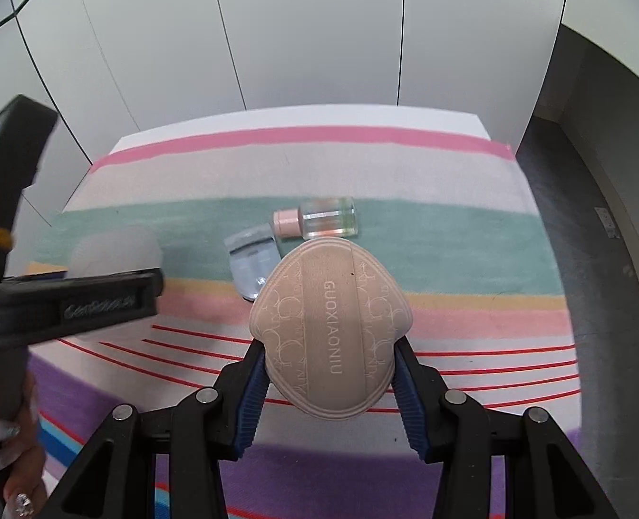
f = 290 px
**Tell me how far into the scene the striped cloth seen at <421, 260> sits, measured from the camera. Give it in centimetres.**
20.8

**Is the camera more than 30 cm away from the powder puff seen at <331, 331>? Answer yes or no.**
no

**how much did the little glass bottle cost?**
i can't tell the price of the bottle from a photo.

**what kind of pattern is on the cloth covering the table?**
it has stripes of different colours and widths.

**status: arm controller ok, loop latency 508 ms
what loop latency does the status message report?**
the reported loop latency is 508 ms.

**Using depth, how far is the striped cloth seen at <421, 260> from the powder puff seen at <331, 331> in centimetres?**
12.8

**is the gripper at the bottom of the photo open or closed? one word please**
open

